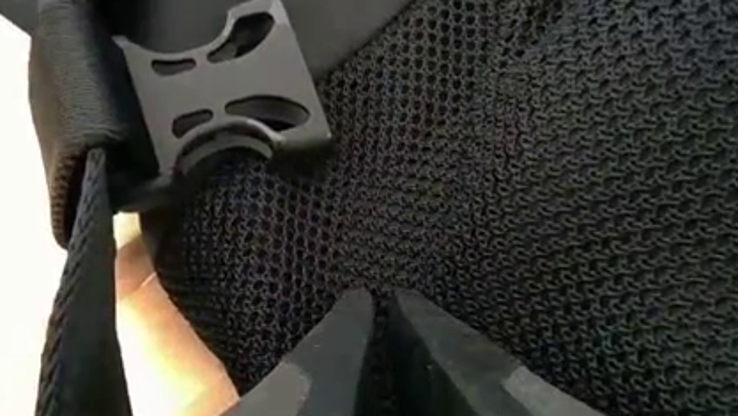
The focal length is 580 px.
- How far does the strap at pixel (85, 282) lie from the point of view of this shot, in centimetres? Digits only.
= 8.4
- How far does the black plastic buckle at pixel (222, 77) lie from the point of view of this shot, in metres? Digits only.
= 0.110
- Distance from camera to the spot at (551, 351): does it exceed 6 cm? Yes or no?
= yes
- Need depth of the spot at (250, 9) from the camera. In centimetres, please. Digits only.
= 11.5
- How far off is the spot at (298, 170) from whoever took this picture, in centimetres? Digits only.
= 11.4
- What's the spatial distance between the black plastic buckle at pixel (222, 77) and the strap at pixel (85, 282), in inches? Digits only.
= 1.9
